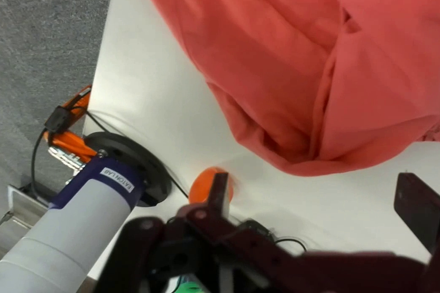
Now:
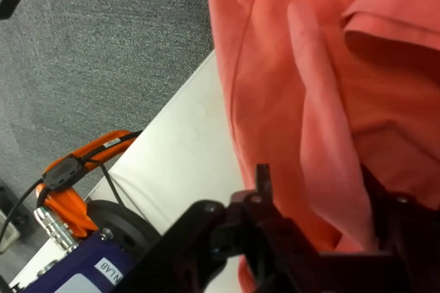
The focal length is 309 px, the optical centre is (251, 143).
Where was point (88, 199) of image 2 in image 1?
[83, 136]
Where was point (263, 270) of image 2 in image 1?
on the gripper
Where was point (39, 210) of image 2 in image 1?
[51, 148]
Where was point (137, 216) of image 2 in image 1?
[119, 135]
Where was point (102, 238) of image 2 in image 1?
[100, 156]
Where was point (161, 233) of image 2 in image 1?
[138, 143]
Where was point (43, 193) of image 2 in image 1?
[50, 137]
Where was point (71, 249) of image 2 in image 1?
[81, 168]
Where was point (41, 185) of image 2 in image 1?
[47, 133]
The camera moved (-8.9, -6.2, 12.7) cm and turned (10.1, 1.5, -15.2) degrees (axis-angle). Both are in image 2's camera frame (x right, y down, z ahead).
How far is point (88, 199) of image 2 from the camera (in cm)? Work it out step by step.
In image 1: (83, 136)
Lens distortion: small
Without the rotation = (83, 136) rotated by (-10.1, -1.5, 15.2) degrees = (73, 145)
Shift in y = 145 − 199 = -54 px
Pixels from centre = 145 − 143 = 2 px
Depth = (focal length × move down − pixels from centre × move ahead) / shift = (309 × (-6.2) − 2 × 12.7) / (-54) = (-1915.8 − 25.4) / (-54) = -1941.2 / (-54) = 35.9 cm
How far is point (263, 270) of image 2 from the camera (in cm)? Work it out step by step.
In image 1: it moves with the camera, so can't triangulate
Estimated depth ≈ 10.6 cm
